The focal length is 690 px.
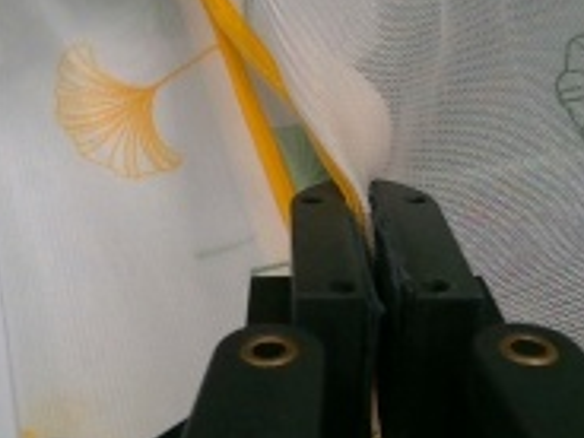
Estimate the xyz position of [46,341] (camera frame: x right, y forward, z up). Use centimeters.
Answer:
(-6.5, 18.3, -3.2)

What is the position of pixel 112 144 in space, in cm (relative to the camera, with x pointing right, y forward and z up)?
(-5.5, 21.2, 2.3)

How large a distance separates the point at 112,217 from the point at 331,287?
13.1cm

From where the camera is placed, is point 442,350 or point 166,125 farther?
point 166,125

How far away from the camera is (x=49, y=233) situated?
0.197 meters

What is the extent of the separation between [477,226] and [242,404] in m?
0.152

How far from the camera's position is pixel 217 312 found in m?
0.191

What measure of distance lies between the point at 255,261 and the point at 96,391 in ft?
0.180

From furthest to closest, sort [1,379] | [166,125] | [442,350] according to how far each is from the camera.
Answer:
1. [166,125]
2. [1,379]
3. [442,350]

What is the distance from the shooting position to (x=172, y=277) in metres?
0.194

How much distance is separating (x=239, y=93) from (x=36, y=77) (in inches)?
2.60

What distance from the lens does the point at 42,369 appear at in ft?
0.588

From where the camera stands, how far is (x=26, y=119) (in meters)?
0.213

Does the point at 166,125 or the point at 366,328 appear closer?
the point at 366,328

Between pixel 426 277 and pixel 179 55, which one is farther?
pixel 179 55

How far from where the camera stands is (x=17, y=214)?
0.650 feet

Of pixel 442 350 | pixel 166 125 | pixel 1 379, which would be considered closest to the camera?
pixel 442 350

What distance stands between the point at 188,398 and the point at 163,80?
0.103 meters

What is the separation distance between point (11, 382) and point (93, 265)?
37 millimetres

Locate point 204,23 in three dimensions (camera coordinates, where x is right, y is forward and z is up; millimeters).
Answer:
(-30, 237, 68)

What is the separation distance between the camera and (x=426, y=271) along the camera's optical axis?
8.5cm

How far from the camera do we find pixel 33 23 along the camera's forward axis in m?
0.231

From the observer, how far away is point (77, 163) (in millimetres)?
208
